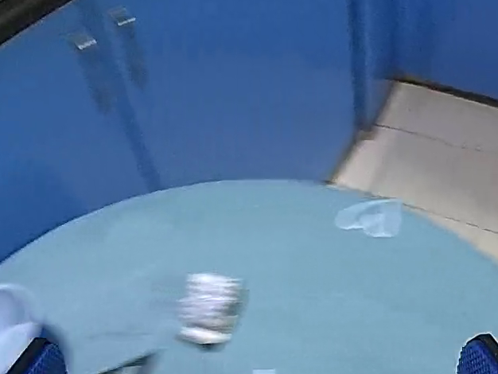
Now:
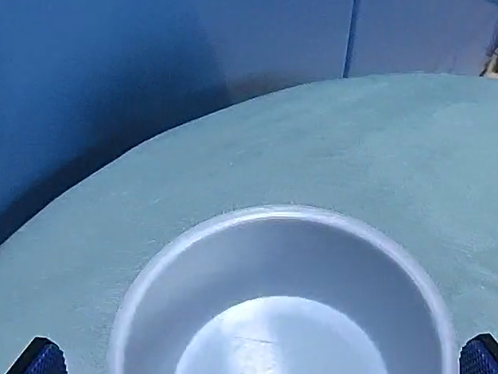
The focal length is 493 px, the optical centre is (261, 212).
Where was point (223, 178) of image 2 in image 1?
[13, 281]
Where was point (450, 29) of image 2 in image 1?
[270, 127]
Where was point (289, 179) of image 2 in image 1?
[38, 276]
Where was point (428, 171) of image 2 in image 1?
[100, 257]
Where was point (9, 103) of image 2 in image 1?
out of view
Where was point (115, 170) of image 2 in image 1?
out of view
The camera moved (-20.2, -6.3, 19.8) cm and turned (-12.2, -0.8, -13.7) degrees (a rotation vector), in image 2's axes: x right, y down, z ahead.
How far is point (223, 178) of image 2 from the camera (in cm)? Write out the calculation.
Match in image 1: (13, 281)
Lens distortion: too large to triangulate
Depth by eye ≈ 20.7 cm
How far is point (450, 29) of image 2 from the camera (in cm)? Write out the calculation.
Match in image 1: (270, 127)
Lens distortion: too large to triangulate
Depth by eye ≈ 68.7 cm
